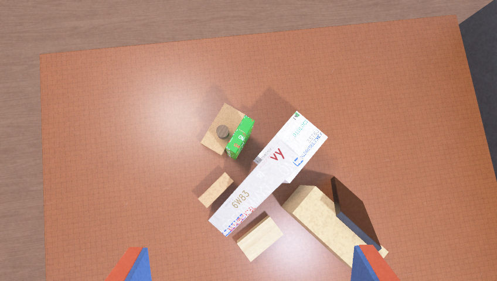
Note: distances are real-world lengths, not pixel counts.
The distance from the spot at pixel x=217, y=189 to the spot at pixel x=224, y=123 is 11.0 cm.
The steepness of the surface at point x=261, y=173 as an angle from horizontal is 40°.
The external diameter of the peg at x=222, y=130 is 2.0 cm.
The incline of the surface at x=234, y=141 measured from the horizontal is 0°.
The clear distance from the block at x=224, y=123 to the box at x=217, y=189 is 2.9 cm.
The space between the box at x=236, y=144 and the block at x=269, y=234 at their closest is 10.8 cm.
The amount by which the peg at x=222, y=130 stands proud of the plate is 2.2 cm.
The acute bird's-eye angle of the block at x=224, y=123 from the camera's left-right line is 60°.
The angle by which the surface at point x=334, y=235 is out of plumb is 90°.
